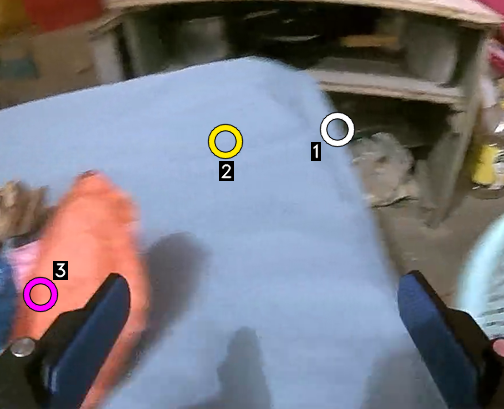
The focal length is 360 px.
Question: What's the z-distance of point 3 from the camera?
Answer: ~14 cm

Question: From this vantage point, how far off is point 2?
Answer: ~30 cm

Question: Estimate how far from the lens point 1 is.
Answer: ~36 cm

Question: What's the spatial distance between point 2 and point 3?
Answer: ~20 cm

